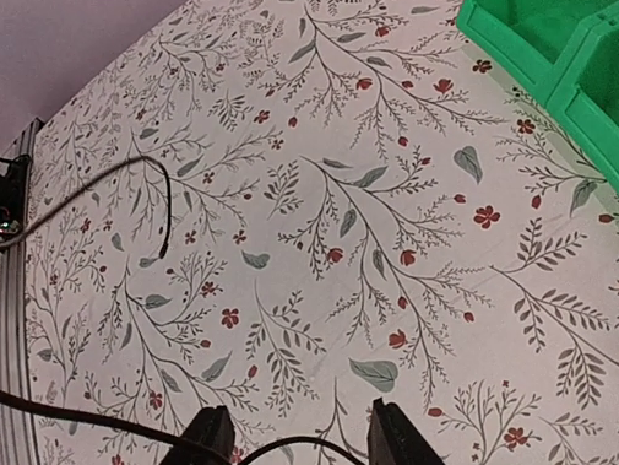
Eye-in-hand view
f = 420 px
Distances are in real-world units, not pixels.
line length pixel <352, 74> to pixel <579, 230>: 24.4 cm
line length pixel <550, 457> to pixel <55, 188>: 63.6 cm
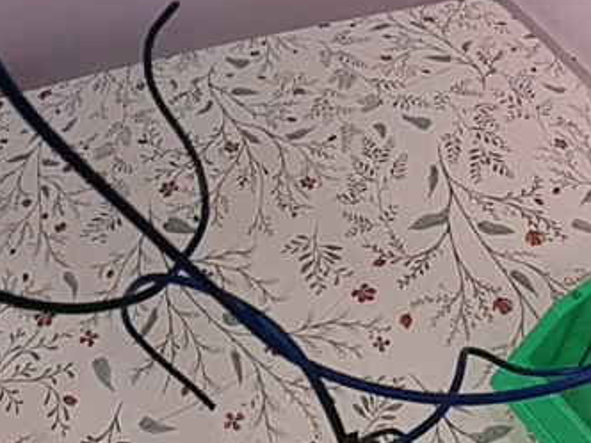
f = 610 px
line length pixel <212, 98> to pixel <387, 13>: 26.5 cm
line length pixel <291, 257> to pixel <533, 347>: 20.7 cm
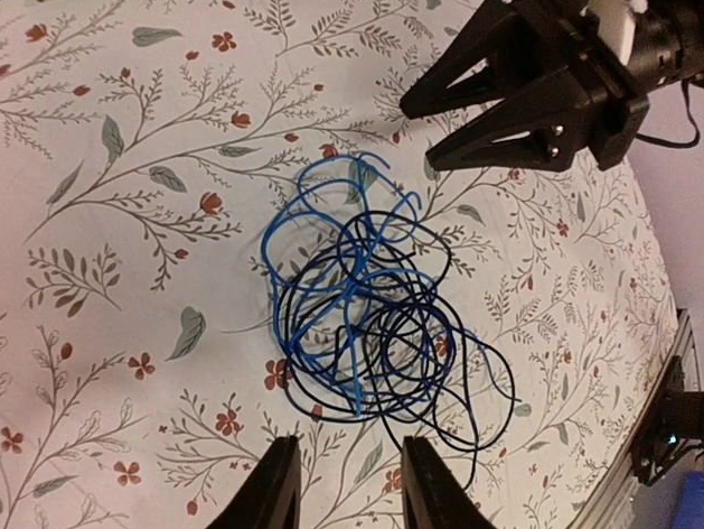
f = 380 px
line length pixel <294, 185> to pixel <55, 387>: 16.4 cm
line length pixel <610, 340> to pixel <151, 420>: 40.0 cm
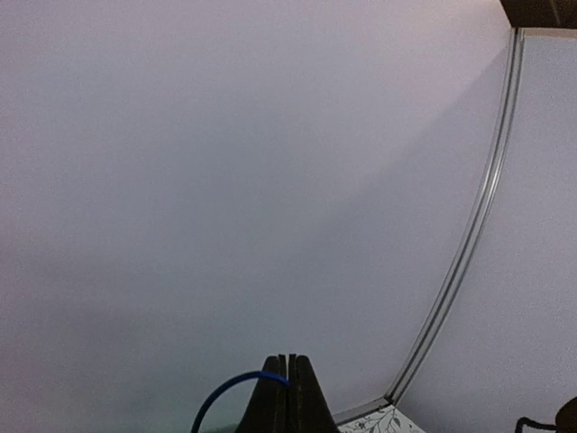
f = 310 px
line length pixel <409, 299> to pixel <414, 335>: 13.1 cm
line length pixel <400, 363> to the pale wall at <225, 179>: 57.9 cm
